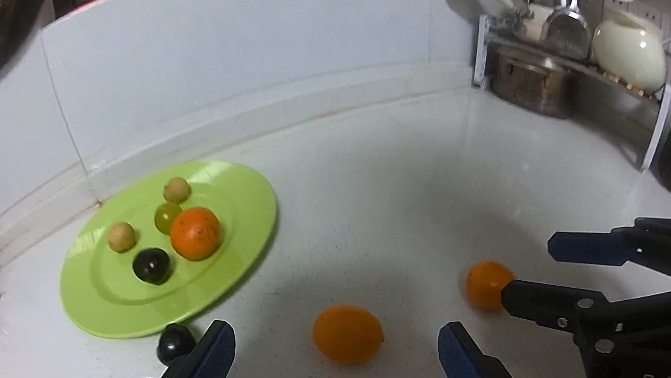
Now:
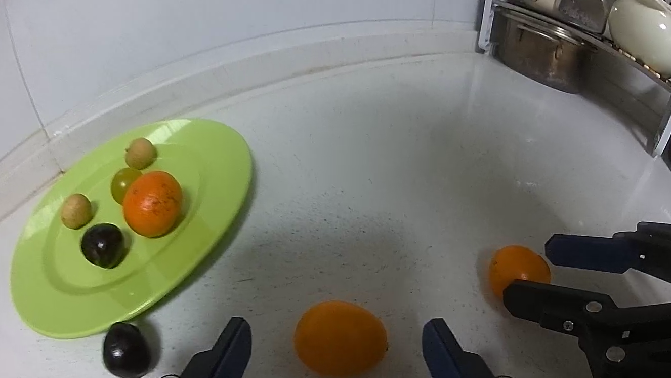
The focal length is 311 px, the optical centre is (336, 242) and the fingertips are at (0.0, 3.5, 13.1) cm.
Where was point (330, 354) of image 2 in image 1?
[338, 345]
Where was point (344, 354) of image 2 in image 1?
[350, 342]
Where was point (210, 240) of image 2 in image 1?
[243, 263]
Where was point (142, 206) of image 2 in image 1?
[188, 234]
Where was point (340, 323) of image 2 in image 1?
[346, 320]
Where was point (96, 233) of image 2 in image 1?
[148, 255]
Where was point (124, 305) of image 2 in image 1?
[165, 316]
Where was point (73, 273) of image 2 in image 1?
[119, 287]
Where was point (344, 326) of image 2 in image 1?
[348, 322]
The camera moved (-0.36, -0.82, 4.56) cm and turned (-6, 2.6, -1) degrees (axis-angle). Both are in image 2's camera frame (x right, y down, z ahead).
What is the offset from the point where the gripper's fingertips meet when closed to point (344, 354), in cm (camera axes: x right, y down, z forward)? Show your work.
Same point in image 1: (350, 342)
Lens distortion: small
With the camera's turn undone = (350, 342) rotated by (6, -2.6, 1) degrees = (334, 307)
Parallax in y = 307 − 354 = -47 px
Pixels from centre = 307 − 242 = 65 px
Depth = (focal length × move down − pixels from centre × move ahead) ÷ parallax = (311 × (-0.82) − 65 × 4.56) ÷ (-47) = (-255.02 − 296.4) ÷ (-47) = -551.42 ÷ (-47) = 11.7 cm
Right of the camera ≈ 0.3 cm
Down from the camera ≈ 4.4 cm
Offset = (right, down, depth) − fingertips = (0.3, 4.4, 11.7) − (0.0, 3.5, 13.1) = (0.3, 0.9, -1.4) cm
Between the fingers? yes
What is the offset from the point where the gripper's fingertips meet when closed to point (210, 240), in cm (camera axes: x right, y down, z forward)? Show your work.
Same point in image 1: (243, 263)
Lens distortion: too large to triangulate
Depth ≈ 15.4 cm
Right of the camera ≈ -6.6 cm
Down from the camera ≈ -0.1 cm
Offset = (right, down, depth) − fingertips = (-6.6, -0.1, 15.4) − (0.0, 3.5, 13.1) = (-6.6, -3.6, 2.3) cm
Between the fingers? no
